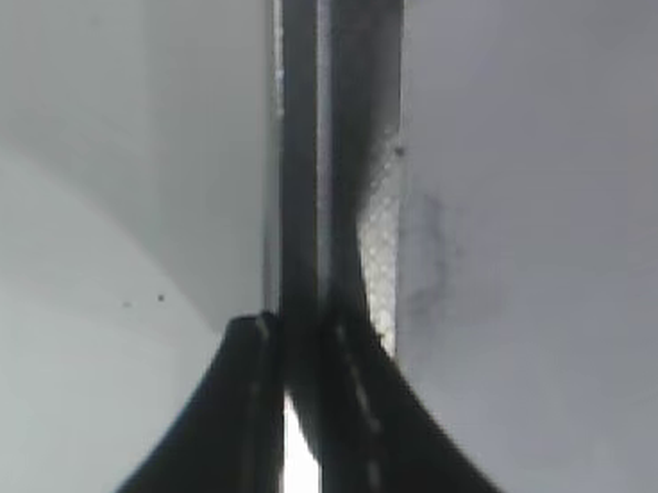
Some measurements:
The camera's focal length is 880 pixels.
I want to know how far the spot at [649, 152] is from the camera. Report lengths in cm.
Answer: 12.2
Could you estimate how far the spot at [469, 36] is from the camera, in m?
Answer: 0.111
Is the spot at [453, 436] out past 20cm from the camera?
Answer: no
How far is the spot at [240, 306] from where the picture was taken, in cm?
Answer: 12.8
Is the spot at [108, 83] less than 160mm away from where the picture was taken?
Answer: yes
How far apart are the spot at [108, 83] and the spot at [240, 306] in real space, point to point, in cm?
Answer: 3.7
